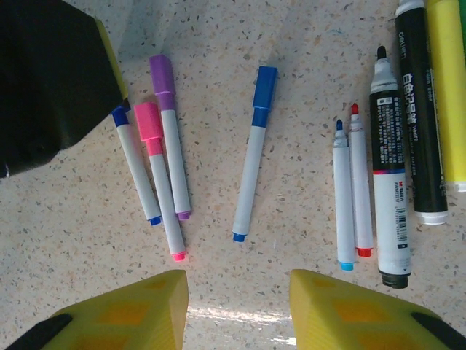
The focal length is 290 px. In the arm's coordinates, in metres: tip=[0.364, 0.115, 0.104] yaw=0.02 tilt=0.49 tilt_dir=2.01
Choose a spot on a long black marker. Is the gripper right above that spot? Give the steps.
Long black marker: at (424, 131)
Where the gripper would land: (268, 229)
Offset right in the image ≈ 0.083 m
Offset up in the image ≈ 0.056 m
Image right, in the arm's axes = (cos(yaw), sin(yaw)) = (cos(0.02), sin(0.02)) = (1.000, 0.020)
Image up, in the arm's axes = (-sin(yaw), cos(yaw)) = (-0.020, 1.000)
Move = offset right · image right + offset up · image up = 0.083 · (1.000, 0.020) + 0.056 · (-0.020, 1.000) = (0.082, 0.058) m
New position = tip + move = (0.364, 0.115) + (0.082, 0.058) = (0.446, 0.173) m
Length of the move = √(0.082² + 0.058²) = 0.100 m
Lined up (within 0.02 m)? 0.100 ≥ 0.02, so no
